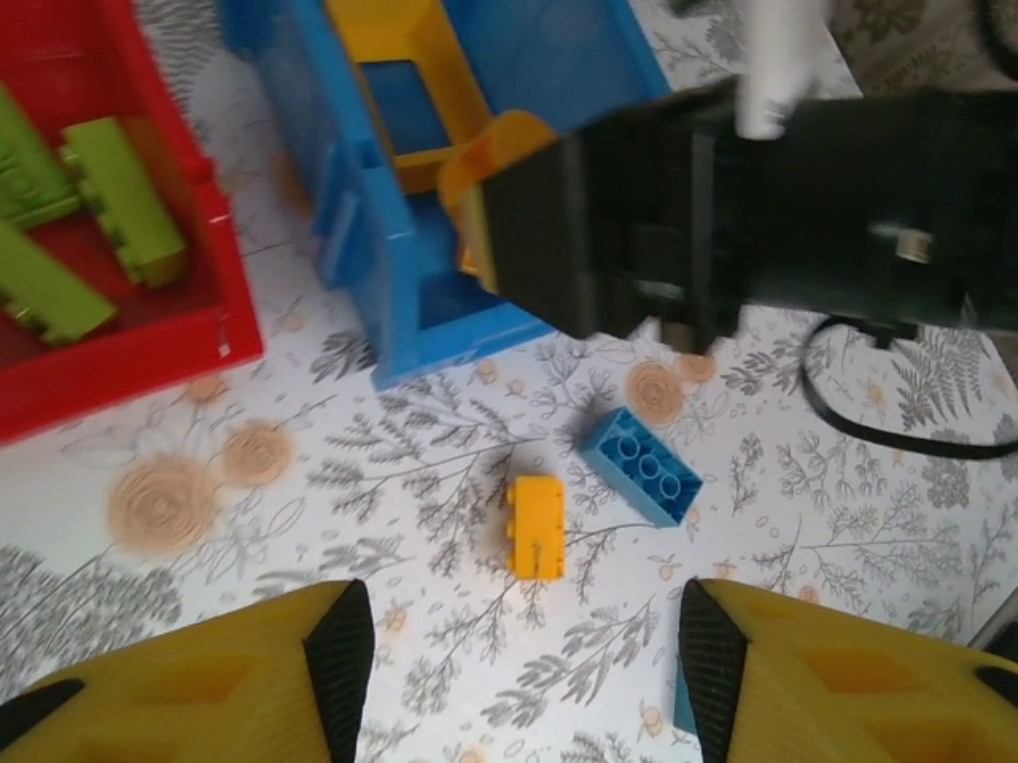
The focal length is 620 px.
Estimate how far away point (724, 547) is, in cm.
36.3
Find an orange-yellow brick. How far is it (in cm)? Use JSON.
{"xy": [536, 525], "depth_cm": 28.7}
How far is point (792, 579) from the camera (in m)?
0.378
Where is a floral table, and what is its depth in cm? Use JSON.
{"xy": [318, 477], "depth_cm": 28.4}
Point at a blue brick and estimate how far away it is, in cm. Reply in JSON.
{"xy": [640, 464], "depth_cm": 32.9}
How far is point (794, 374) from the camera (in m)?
0.420
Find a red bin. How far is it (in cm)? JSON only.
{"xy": [223, 302], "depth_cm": 24.2}
